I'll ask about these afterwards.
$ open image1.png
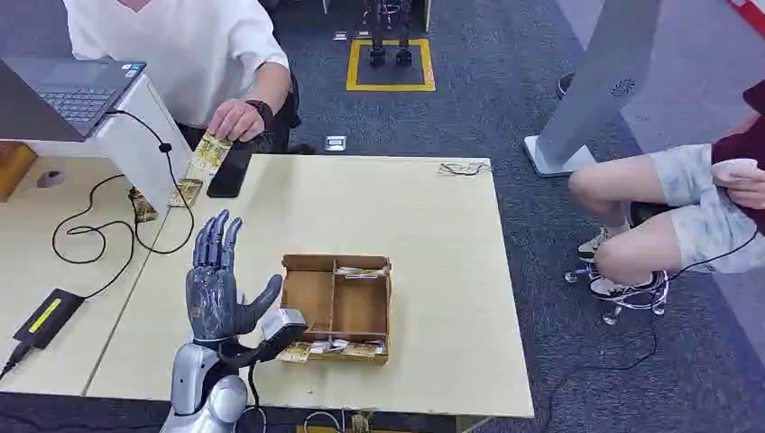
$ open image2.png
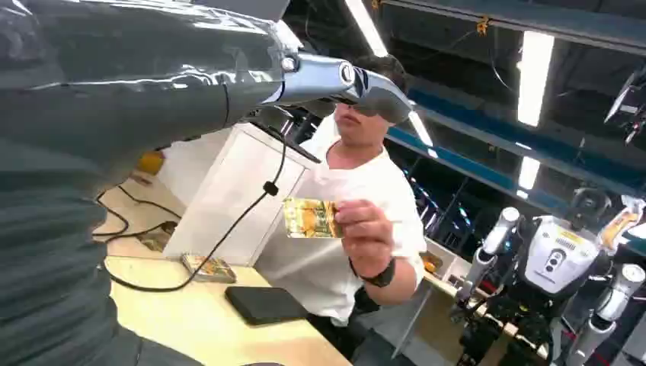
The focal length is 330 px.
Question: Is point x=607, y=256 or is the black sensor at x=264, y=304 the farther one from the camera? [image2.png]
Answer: point x=607, y=256

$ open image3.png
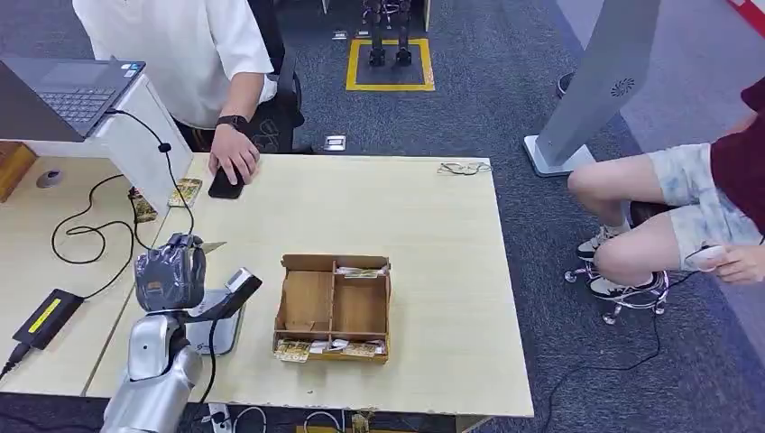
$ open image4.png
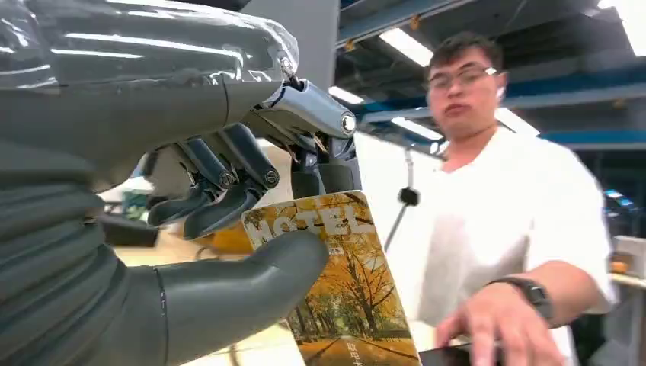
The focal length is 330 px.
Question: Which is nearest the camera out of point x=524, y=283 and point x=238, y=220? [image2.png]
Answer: point x=238, y=220

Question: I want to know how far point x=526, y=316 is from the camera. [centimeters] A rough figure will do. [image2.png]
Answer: roughly 169 cm

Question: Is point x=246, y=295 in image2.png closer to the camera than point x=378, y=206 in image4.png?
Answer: no

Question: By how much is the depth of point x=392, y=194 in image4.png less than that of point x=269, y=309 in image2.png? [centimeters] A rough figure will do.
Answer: 10 cm

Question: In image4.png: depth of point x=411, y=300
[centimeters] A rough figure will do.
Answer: roughly 48 cm

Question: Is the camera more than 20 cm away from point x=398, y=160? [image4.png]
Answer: yes

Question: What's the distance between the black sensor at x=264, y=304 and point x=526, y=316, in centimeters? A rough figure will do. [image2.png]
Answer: roughly 169 cm

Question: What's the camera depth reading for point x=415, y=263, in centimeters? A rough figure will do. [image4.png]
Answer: roughly 48 cm

